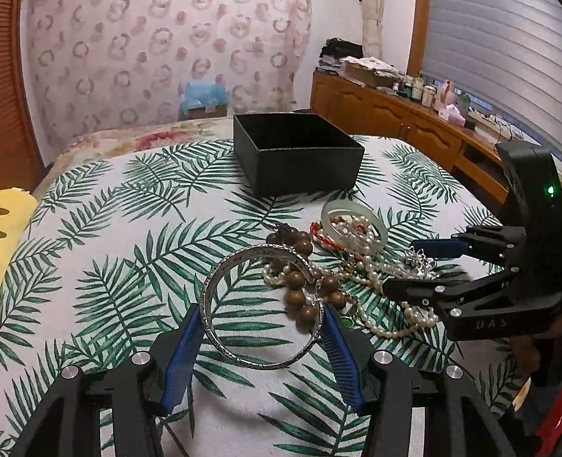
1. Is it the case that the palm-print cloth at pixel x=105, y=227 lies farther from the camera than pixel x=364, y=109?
No
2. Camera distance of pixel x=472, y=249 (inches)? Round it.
7 in
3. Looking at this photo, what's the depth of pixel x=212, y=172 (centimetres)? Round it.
31 cm
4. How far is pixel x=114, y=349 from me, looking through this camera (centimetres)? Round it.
13 cm
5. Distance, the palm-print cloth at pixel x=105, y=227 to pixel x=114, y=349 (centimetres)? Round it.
14 cm
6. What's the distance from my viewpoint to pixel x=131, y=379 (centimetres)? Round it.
6 cm
